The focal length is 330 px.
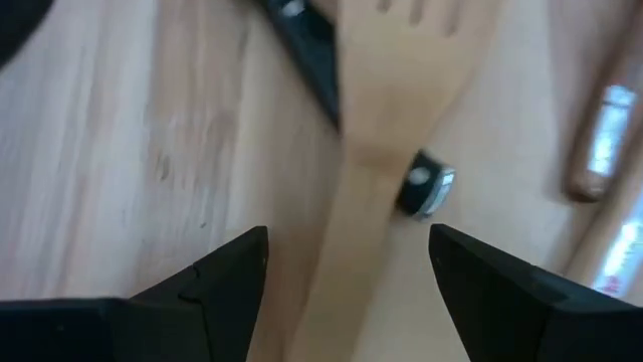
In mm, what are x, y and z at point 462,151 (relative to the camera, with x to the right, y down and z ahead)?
(57, -14, 133)

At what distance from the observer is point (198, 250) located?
0.114m

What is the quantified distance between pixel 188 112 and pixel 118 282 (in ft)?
0.212

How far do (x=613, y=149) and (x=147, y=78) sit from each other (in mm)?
189

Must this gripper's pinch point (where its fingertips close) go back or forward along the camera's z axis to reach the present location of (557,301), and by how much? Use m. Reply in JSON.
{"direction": "back", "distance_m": 0.050}

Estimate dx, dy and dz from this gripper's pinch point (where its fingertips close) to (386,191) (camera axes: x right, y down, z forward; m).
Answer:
(0.011, -0.017, 0.002)

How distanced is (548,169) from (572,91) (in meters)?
0.041

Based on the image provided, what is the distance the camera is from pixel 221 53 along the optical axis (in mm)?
129

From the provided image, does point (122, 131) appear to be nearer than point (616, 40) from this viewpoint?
Yes

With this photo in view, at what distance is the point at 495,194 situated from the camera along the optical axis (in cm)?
13.1

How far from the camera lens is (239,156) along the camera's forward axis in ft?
0.400

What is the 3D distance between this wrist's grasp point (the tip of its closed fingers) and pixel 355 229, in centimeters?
0.4

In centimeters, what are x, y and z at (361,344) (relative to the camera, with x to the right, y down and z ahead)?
(1.3, 5.7, 11.5)

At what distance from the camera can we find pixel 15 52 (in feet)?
0.392

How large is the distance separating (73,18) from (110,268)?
97mm

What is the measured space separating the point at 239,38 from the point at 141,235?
0.084 metres

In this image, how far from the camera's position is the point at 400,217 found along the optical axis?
125 millimetres

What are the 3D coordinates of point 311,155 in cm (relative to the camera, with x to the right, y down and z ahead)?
(-0.4, -1.1, 12.5)

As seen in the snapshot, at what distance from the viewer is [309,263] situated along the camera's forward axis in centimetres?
11.7

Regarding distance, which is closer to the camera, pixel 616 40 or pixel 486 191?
pixel 486 191

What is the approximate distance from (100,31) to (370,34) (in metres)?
0.104

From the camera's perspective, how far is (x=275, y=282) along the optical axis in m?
0.115

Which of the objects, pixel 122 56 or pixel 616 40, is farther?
pixel 616 40

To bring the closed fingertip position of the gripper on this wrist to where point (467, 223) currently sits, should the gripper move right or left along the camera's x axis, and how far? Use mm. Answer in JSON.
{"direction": "right", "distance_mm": 47}

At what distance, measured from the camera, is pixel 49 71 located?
0.120 metres
